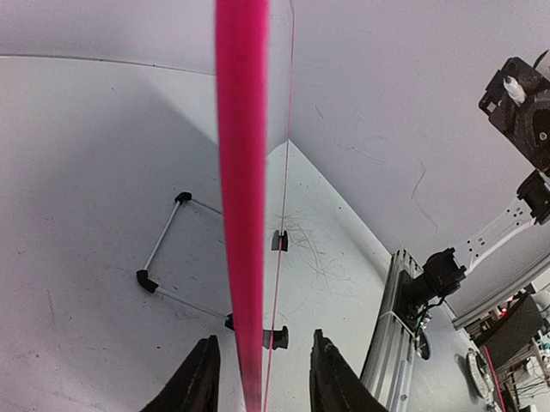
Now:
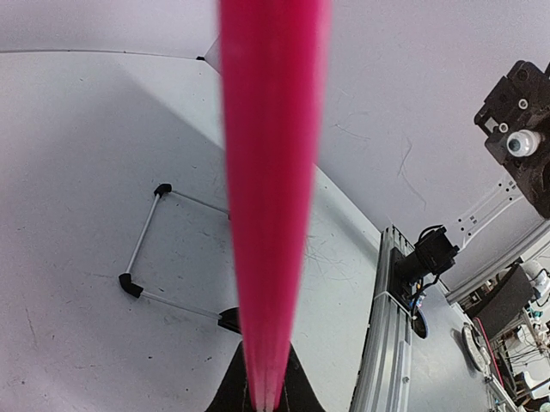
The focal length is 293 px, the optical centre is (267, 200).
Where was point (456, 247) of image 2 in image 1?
[463, 267]
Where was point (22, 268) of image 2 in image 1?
[48, 254]
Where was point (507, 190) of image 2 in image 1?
[514, 215]
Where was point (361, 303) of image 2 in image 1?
[365, 320]
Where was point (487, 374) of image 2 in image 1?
[489, 402]
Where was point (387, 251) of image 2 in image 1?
[396, 273]
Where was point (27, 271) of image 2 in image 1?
[52, 257]
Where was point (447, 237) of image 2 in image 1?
[455, 257]
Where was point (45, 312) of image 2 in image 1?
[65, 295]
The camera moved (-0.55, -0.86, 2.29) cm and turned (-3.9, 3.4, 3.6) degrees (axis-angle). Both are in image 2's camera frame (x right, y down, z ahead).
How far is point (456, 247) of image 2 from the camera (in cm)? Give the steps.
Match in image 1: (463, 267)
Lens distortion: too large to triangulate
Depth by eye ≈ 48.1 cm
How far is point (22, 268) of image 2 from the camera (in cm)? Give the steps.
Match in image 1: (48, 254)
Lens distortion: too large to triangulate
Depth by eye ≈ 17.8 cm
